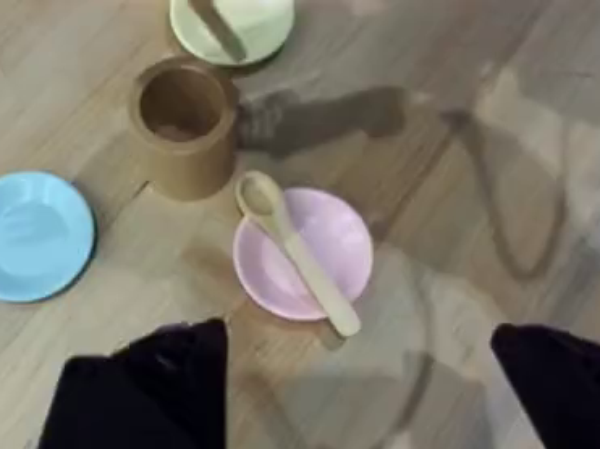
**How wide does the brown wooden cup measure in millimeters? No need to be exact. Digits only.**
52

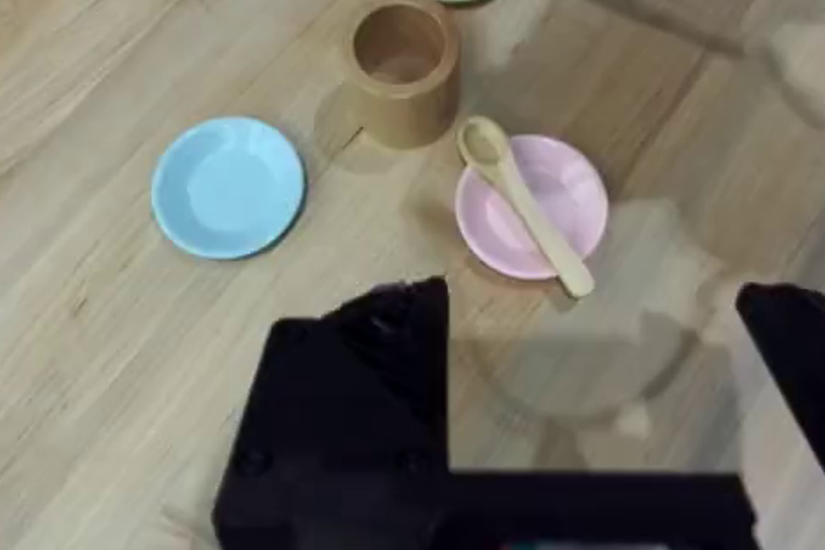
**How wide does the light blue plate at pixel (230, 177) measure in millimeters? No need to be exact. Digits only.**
79

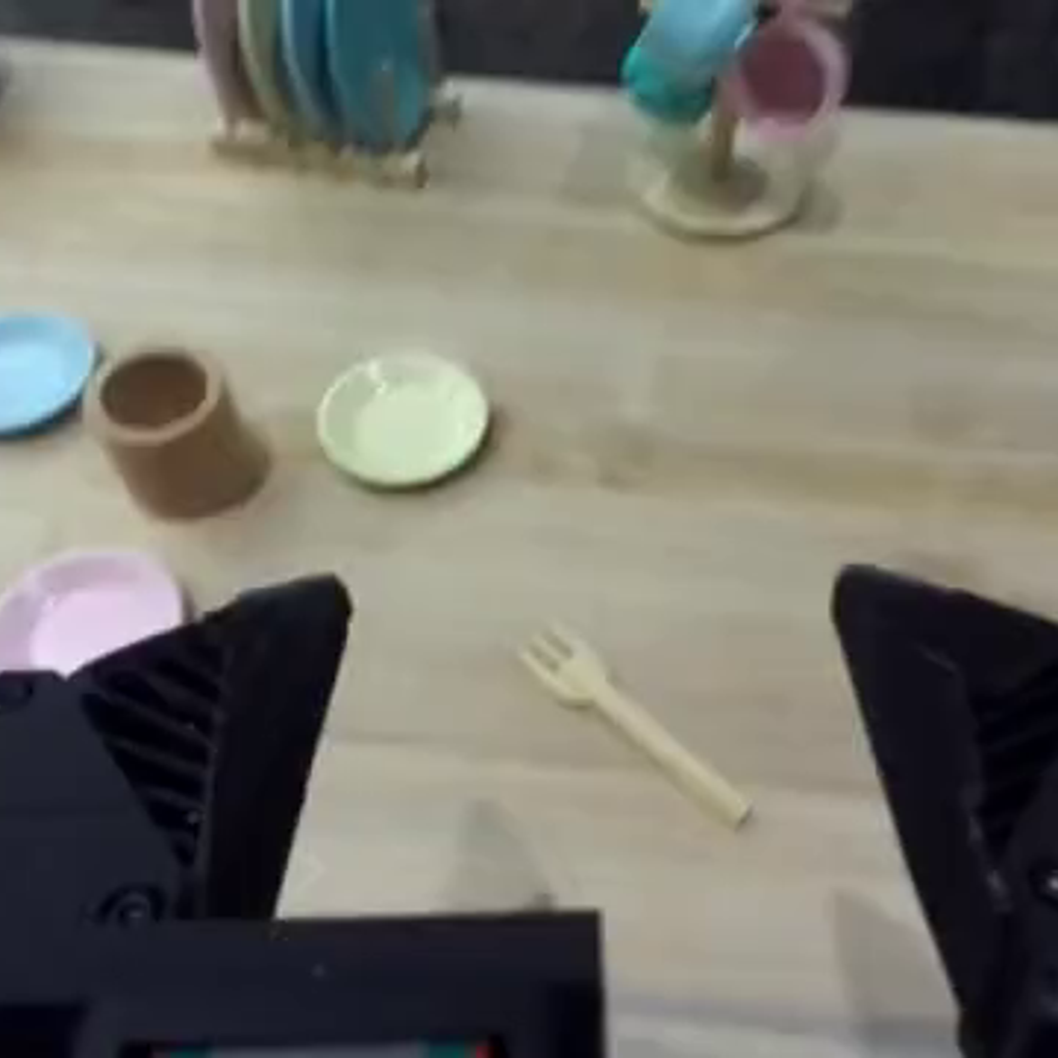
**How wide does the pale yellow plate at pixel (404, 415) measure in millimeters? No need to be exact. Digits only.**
80

